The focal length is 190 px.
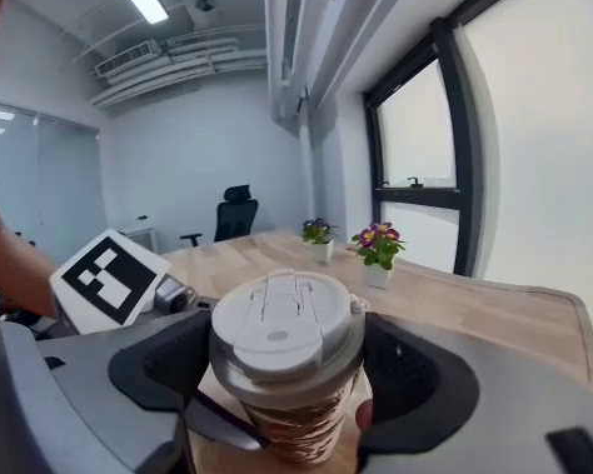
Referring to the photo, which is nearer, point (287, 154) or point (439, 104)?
point (439, 104)

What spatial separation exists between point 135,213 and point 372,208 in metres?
3.206

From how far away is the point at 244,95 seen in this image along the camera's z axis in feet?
7.192

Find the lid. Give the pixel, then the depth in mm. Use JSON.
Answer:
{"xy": [280, 324], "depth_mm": 78}

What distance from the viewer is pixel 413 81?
0.851 m

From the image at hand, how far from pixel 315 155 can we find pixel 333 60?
3.680 ft

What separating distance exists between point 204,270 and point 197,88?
290.5 cm

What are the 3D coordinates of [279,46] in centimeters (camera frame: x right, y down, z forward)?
(-9.6, -129.1, 92.9)

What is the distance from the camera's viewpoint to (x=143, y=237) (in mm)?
2201

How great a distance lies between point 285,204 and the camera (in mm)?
2617

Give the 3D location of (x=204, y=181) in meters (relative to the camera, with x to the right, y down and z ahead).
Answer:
(-1.281, -0.761, 2.389)

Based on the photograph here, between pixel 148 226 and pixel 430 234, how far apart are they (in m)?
3.229

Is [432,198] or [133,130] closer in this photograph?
[432,198]

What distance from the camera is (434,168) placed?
3.084 ft

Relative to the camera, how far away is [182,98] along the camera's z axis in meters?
2.067

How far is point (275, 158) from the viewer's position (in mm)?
2457

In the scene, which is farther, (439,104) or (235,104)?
(235,104)

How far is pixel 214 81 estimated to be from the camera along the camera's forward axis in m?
2.081
